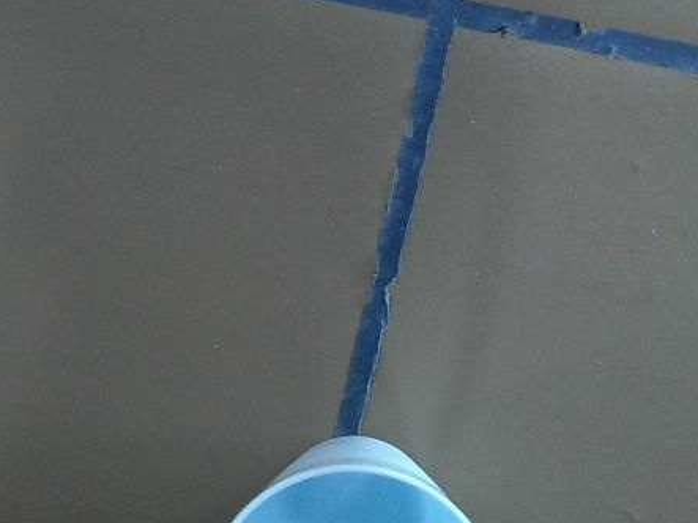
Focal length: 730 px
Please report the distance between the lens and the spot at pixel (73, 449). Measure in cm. 26.6
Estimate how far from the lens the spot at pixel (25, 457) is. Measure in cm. 26.7
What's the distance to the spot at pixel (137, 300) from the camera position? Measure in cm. 26.7
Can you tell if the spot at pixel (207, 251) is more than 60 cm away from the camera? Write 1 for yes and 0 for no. 0
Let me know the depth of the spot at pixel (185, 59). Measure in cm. 26.8
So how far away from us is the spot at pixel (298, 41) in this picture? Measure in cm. 26.7
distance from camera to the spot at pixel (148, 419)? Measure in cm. 26.6
